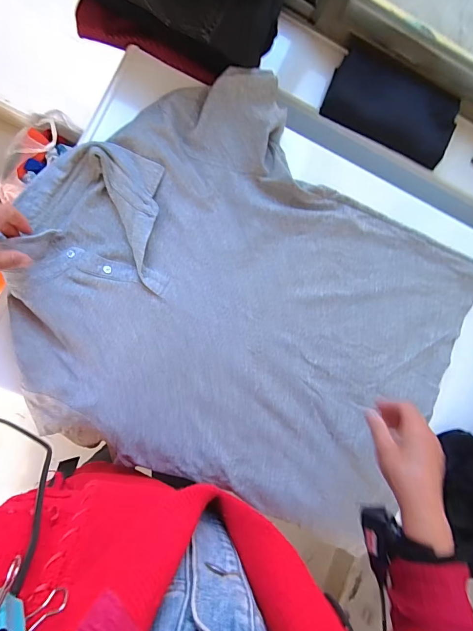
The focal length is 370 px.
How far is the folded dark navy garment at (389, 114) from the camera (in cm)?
66.3
